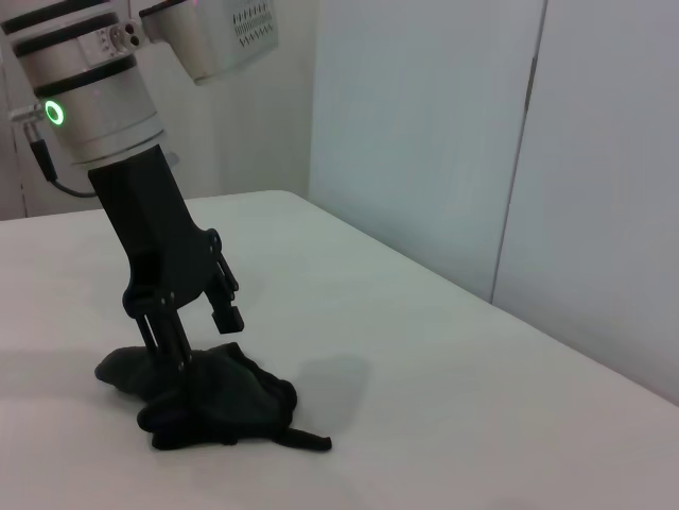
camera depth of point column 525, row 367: 521 millimetres
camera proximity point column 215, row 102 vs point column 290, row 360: point column 290, row 360
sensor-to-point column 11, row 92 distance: 1793 millimetres
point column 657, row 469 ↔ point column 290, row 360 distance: 266 millimetres
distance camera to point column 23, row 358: 487 millimetres
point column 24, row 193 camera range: 1963 millimetres
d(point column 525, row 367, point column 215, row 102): 1179 millimetres
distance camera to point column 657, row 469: 417 millimetres
